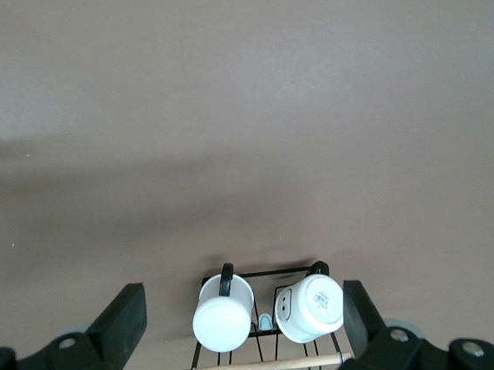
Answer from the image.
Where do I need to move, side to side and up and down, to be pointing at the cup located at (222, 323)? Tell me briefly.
5.1 centimetres to the left and 20.5 centimetres down, then it's aligned.
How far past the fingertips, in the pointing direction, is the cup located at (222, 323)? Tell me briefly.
Around 29.6 centimetres forward.
